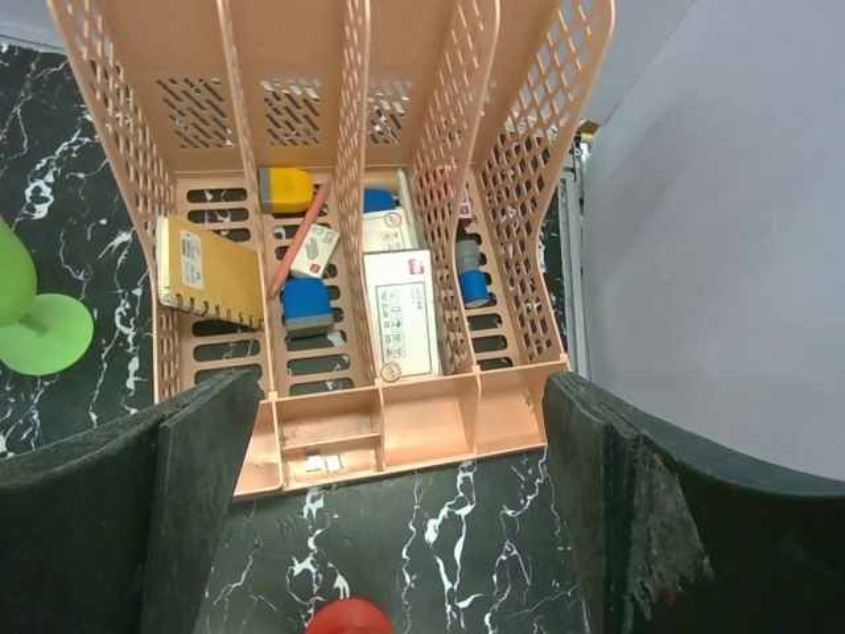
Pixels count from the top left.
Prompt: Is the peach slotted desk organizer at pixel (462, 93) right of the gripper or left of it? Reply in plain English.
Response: From what I can see, right.

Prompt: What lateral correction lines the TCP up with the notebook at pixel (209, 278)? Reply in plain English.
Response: Something like 16.7 centimeters to the left.

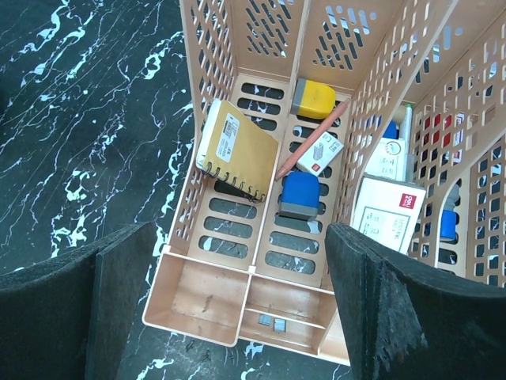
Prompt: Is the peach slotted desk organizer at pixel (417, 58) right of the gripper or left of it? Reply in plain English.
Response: From what I can see, right.

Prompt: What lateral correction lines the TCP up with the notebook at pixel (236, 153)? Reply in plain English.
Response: Something like 0.8 centimeters to the left.

